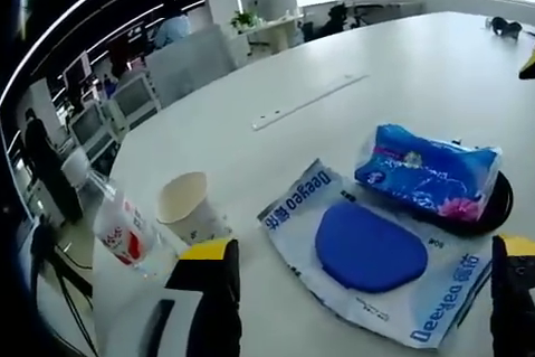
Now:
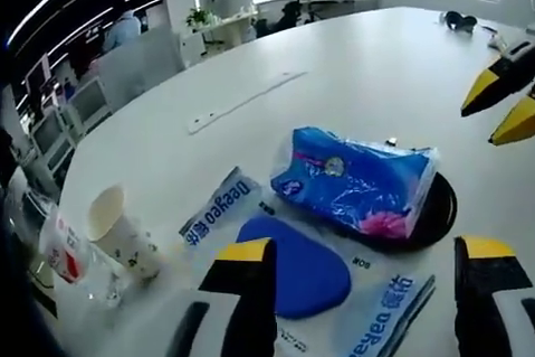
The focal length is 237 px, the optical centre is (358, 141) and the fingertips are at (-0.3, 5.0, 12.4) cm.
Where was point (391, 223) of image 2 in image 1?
[466, 206]
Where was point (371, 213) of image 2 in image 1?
[448, 199]
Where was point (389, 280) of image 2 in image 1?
[460, 257]
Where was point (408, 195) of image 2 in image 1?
[478, 184]
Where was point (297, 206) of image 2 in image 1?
[380, 194]
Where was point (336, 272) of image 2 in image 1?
[413, 251]
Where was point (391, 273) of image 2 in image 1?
[462, 252]
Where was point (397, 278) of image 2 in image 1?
[466, 256]
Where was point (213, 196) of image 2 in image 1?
[295, 184]
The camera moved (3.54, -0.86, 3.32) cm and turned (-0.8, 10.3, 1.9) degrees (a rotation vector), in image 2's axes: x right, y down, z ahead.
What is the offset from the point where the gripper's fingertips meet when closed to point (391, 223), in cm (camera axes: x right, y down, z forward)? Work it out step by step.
In image 1: (466, 206)
Lens distortion: too large to triangulate
Depth by eye: about 16.3 cm
Right of the camera: about 2.4 cm
Down from the camera: about 5.9 cm
From the fingertips = (right, down, depth) - fingertips = (2.4, 5.9, 16.3) - (-0.3, 5.0, 12.4) = (2.7, 0.9, 3.9) cm
Between the fingers? no
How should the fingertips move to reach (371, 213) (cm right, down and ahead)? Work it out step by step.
In image 1: (448, 199)
Lens distortion: too large to triangulate
Depth by eye: about 17.6 cm
Right of the camera: about 1.0 cm
Down from the camera: about 5.5 cm
From the fingertips = (right, down, depth) - fingertips = (1.0, 5.5, 17.6) - (-0.3, 5.0, 12.4) = (1.3, 0.5, 5.2) cm
Between the fingers? no
